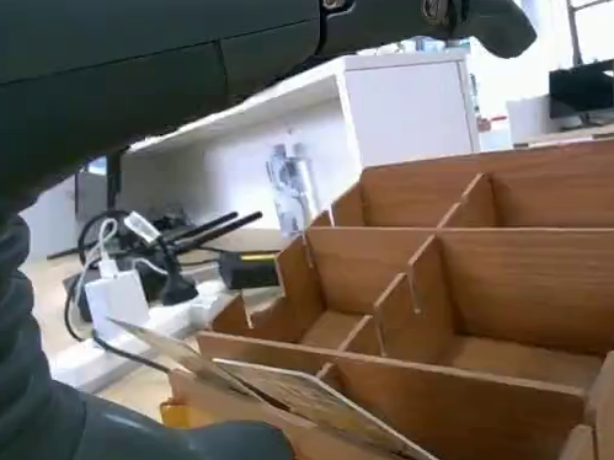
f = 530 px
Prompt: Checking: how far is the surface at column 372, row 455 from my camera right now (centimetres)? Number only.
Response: 16

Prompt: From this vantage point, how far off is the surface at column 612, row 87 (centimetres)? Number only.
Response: 230

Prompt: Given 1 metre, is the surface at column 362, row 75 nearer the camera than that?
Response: Yes.

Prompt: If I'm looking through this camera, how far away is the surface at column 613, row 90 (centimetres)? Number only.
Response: 230

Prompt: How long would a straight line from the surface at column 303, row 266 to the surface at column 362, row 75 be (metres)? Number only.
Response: 0.32

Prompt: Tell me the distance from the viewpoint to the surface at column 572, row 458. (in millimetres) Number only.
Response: 119

